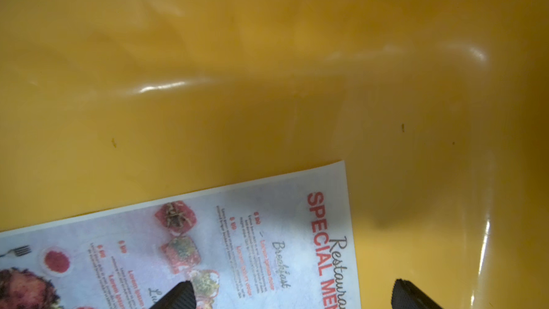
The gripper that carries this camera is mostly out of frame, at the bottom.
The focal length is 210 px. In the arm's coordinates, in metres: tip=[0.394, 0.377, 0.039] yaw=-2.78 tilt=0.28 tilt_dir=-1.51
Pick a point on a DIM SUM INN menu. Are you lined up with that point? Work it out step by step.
DIM SUM INN menu: at (258, 240)
Spot straight below the gripper: (285, 260)
Error right in the picture ~ -0.015 m
Error up in the picture ~ 0.012 m
Picture right, in the arm's axes = (cos(yaw), sin(yaw)) = (cos(-2.78), sin(-2.78)) = (-0.935, -0.354)
Picture up, in the arm's axes = (-sin(yaw), cos(yaw)) = (0.354, -0.935)
Move = error right * picture right + error up * picture up = -0.015 * (-0.935, -0.354) + 0.012 * (0.354, -0.935) = (0.018, -0.006) m
Target = tip + move = (0.394, 0.377) + (0.018, -0.006) = (0.412, 0.371) m
Length of the move = sqrt(0.018**2 + (-0.006)**2) = 0.019 m
Lined up (within 0.02 m)? 0.019 < 0.02, so yes
